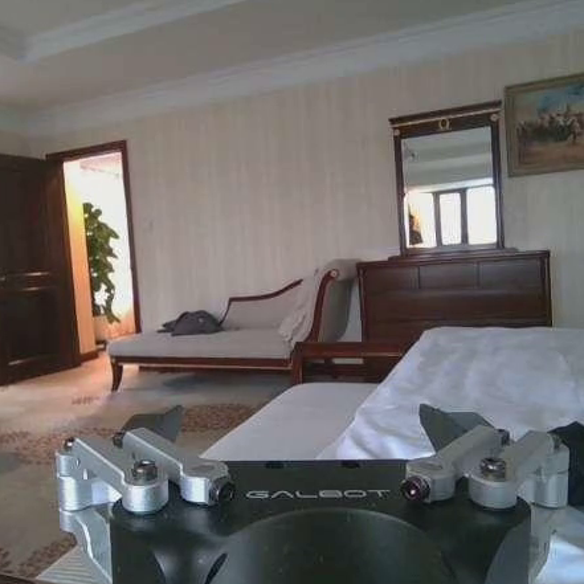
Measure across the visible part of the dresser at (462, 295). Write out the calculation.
True size: about 113.9 cm
Edges: (361, 303), (550, 289)
Size in pixels = sqrt((550 - 361)^2 + (303 - 289)^2) = 190 px
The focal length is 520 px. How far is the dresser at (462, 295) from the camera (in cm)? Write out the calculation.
Depth = focal length * true size / size in pixels = 520 * 113.9 / 190 = 311.7 cm
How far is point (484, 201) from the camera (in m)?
3.58
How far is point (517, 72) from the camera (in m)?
3.46
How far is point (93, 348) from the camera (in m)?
5.27
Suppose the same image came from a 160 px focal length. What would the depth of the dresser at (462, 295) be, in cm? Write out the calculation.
Depth = focal length * true size / size in pixels = 160 * 113.9 / 190 = 95.9 cm
